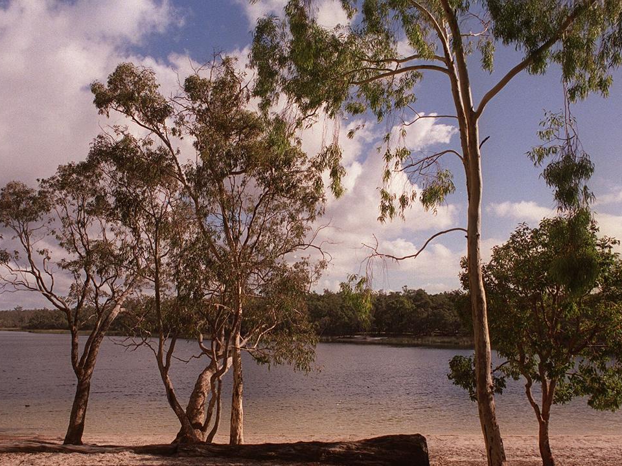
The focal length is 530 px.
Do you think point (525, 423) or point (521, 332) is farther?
point (525, 423)

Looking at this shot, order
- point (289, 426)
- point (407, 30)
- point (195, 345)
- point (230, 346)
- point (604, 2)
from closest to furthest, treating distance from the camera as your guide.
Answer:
point (604, 2) → point (407, 30) → point (230, 346) → point (289, 426) → point (195, 345)

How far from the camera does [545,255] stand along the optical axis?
9.35m

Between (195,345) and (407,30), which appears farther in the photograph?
(195,345)

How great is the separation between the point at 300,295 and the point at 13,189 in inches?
328

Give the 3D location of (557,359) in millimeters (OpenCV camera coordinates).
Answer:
(4177, 2153, 9189)

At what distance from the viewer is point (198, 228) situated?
37.1ft

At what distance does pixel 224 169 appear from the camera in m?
11.3

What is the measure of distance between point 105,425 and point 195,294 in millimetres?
10902

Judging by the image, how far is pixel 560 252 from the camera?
833 cm

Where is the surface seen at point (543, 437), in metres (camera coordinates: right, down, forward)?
(4.22, 3.74, 9.83)

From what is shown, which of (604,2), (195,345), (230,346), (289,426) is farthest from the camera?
(195,345)

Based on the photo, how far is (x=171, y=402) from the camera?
1061 cm

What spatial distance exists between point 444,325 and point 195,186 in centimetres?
6408

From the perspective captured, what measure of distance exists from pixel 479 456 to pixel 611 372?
12.8ft

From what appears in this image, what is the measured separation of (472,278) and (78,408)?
356 inches

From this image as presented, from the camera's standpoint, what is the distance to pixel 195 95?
11.5m

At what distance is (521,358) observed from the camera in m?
9.80

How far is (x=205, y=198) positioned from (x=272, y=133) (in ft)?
8.11

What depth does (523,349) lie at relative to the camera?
384 inches

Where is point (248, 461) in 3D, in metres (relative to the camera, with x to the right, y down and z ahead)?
(-0.99, 3.58, 8.21)

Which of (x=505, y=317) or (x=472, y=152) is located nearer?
(x=472, y=152)

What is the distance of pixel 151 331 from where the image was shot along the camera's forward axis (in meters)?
12.9
